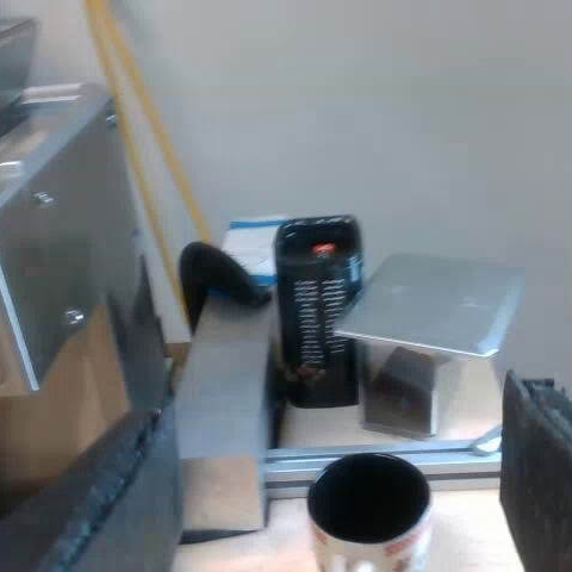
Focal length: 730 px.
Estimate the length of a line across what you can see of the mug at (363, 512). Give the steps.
Real size ≈ 7.9 cm
Endpoints: (308, 512), (433, 512)
Size in pixels = 433 − 308 = 125 px
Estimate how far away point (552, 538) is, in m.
0.100
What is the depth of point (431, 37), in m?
0.986
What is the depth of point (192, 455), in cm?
55.0
